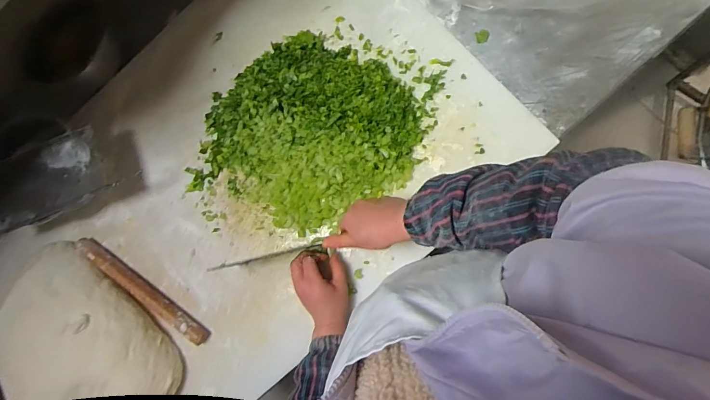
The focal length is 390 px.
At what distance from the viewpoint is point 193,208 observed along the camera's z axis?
0.664 m

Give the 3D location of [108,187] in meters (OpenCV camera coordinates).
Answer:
(-0.425, -0.022, 0.664)

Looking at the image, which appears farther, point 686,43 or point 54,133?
point 686,43

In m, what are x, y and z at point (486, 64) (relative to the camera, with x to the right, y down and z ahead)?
(0.215, -0.221, 0.631)

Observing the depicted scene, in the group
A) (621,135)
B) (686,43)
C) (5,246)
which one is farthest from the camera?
(686,43)

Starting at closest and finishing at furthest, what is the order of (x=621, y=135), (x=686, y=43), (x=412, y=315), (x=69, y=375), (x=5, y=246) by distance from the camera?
(x=412, y=315) → (x=69, y=375) → (x=5, y=246) → (x=621, y=135) → (x=686, y=43)

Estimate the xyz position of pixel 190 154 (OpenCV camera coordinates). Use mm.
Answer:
(-319, -88, 748)

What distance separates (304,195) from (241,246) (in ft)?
0.449

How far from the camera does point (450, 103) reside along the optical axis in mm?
622

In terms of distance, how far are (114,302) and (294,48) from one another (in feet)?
1.641

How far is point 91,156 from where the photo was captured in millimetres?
571

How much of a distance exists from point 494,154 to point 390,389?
46.0 cm

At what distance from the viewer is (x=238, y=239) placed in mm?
646

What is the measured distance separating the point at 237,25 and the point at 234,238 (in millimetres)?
376

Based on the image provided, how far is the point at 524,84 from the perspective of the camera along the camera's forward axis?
24.48 inches

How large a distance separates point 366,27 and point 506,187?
0.431m

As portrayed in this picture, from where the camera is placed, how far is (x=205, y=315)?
2.087ft

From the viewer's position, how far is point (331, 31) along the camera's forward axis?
2.185ft

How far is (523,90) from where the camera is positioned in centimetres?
62.3

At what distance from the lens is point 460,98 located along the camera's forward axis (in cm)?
62.0

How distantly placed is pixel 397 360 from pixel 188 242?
1.670 feet

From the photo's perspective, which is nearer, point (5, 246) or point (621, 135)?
point (5, 246)
